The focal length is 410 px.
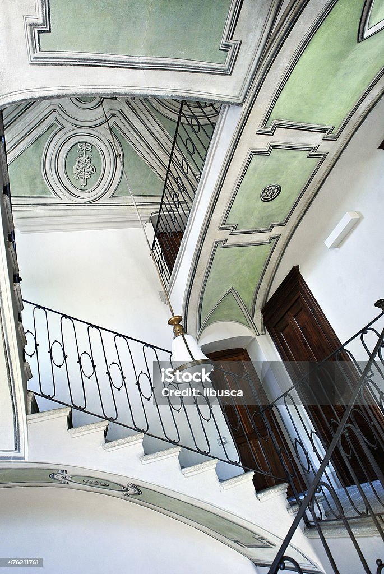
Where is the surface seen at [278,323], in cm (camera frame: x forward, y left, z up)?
(544, -114, -48)

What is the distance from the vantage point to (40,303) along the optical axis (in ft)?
18.1

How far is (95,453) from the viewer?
3.47m

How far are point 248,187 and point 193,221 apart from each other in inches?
31.4

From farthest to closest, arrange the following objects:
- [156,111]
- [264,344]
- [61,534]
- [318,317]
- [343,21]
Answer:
[156,111]
[264,344]
[318,317]
[61,534]
[343,21]

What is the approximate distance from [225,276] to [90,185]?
2.99 meters

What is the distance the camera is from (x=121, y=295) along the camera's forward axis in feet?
19.4

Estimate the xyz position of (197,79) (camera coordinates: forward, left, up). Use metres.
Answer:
(3.20, -0.04, 1.60)

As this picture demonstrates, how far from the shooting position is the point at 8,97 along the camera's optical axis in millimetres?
2680

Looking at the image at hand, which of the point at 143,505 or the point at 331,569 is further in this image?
the point at 143,505

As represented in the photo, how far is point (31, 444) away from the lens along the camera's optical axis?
3.34 m

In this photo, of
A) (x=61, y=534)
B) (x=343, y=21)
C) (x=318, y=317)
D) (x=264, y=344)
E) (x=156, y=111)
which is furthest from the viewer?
(x=156, y=111)

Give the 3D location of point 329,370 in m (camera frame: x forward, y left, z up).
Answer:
(4.47, -1.49, -0.90)

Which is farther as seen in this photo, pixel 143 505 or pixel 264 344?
pixel 264 344

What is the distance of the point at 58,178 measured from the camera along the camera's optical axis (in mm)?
6473

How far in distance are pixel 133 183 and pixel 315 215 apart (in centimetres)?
334

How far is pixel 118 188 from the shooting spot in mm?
6816

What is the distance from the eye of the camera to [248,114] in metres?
3.56

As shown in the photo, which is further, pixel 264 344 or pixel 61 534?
pixel 264 344

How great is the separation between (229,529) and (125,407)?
1.72 meters

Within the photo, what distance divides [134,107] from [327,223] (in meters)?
3.90

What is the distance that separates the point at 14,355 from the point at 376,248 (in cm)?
331

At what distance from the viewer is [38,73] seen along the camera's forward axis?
2736mm
